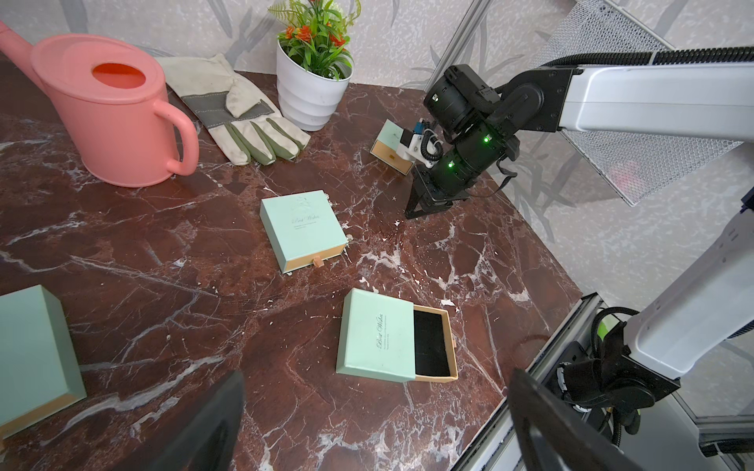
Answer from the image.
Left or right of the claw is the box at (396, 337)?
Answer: Confirmed: right.
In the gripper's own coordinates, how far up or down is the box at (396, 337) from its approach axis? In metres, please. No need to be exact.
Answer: The up/down move of the end effector in its own frame that lines it up with the box at (396, 337) is 0.17 metres down.
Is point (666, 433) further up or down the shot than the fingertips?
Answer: Point (666, 433) is further down in the shot.
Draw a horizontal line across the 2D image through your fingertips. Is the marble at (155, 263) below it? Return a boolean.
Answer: False.
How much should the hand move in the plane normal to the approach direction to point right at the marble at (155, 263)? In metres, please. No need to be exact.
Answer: It's 0.25 metres left and 0.07 metres down in the gripper's frame.
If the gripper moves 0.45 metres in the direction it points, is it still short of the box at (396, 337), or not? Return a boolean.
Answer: False
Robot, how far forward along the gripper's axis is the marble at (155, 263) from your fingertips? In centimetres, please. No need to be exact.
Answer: 19 centimetres along the approach axis.
